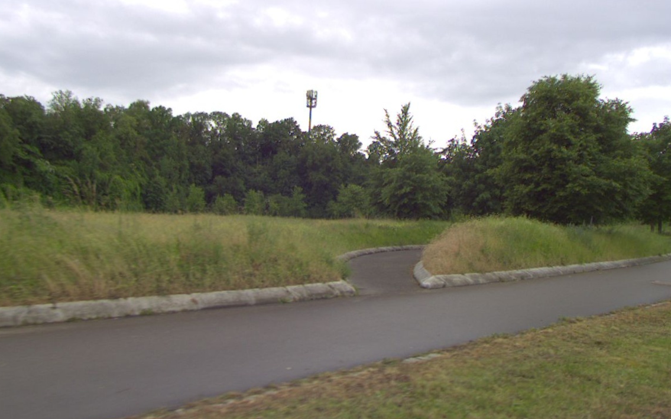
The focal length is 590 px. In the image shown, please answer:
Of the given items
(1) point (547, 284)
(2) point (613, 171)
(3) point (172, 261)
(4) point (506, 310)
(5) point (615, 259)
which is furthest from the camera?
(2) point (613, 171)

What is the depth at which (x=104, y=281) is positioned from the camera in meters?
8.08

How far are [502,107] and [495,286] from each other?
34.8 meters

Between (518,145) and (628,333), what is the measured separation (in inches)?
842

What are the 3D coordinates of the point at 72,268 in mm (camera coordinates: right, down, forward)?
(-3724, 805, 8009)

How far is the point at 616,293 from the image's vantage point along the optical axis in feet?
42.8

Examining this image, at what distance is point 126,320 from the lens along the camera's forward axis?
24.6ft

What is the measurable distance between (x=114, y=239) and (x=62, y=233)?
0.76 m

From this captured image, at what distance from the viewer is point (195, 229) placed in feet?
35.4

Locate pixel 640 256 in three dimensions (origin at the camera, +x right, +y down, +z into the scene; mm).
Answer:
(12112, 1831, 24442)

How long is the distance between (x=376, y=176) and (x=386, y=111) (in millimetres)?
6117

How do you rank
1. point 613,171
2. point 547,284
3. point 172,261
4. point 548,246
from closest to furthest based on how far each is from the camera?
point 172,261
point 547,284
point 548,246
point 613,171

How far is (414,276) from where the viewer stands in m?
15.3

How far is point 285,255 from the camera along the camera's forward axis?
10.9 m

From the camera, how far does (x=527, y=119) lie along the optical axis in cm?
2802

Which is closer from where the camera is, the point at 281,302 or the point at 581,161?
the point at 281,302

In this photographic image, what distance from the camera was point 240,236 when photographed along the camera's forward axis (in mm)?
10845

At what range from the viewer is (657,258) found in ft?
83.9

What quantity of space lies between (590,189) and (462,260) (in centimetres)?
1327

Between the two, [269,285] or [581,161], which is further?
[581,161]

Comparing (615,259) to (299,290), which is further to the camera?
(615,259)

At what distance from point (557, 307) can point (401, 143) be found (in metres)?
40.7

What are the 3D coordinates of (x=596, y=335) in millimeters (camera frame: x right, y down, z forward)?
(3384, 1591, 7894)
